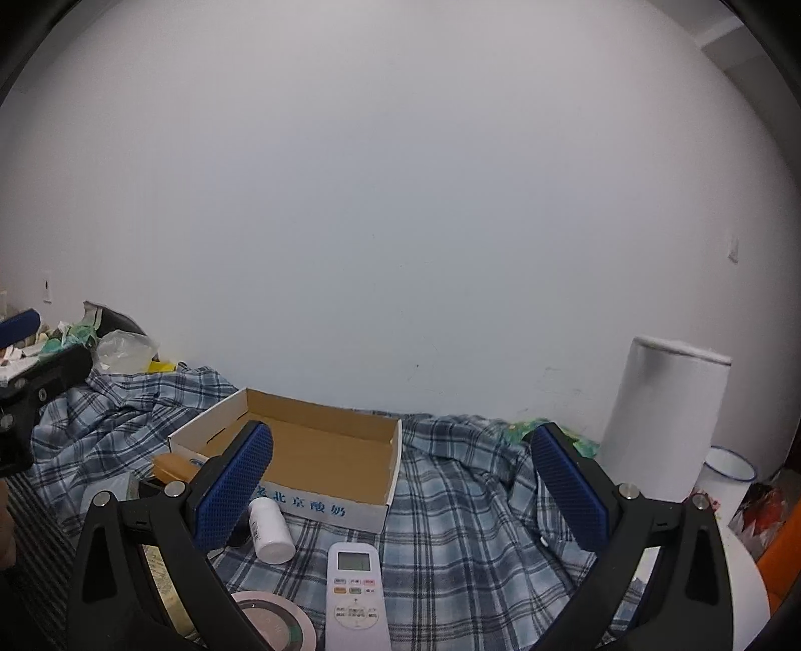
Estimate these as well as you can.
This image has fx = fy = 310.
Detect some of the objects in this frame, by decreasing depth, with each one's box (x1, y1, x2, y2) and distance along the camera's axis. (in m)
open cardboard box: [169, 389, 402, 533]; 0.341 m
white cylinder: [249, 497, 295, 564]; 0.177 m

